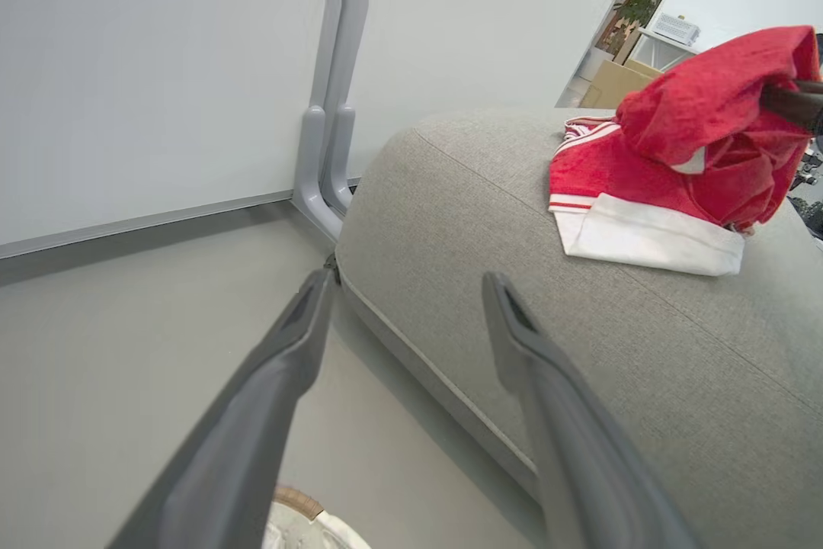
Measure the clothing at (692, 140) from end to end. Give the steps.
Physical size ≈ 21.8 cm
Opposite edges: (566, 122), (801, 157)
Size in pixels = √((801 - 566)² + (157 - 122)²) = 238 px
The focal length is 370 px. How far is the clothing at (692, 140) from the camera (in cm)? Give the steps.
Depth = focal length × physical size / size in pixels = 370 × 21.8 / 238 = 33.9 cm
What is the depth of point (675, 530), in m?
0.05
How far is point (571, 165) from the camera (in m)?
0.35
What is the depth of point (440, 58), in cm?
76.3
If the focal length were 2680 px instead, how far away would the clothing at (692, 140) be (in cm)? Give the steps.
Depth = focal length × physical size / size in pixels = 2680 × 21.8 / 238 = 245.5 cm
